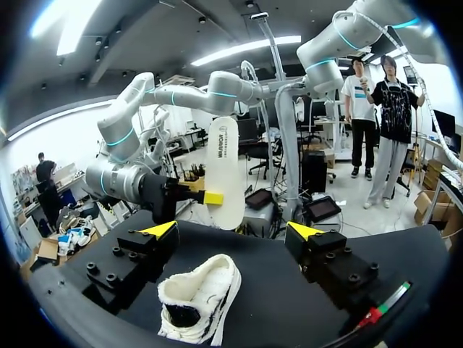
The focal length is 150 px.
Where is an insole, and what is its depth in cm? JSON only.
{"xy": [223, 175], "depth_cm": 32.0}
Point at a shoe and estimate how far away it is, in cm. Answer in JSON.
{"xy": [199, 297], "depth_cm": 21.3}
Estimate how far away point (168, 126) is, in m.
5.40
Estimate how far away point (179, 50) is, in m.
3.08
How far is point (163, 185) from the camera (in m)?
0.29
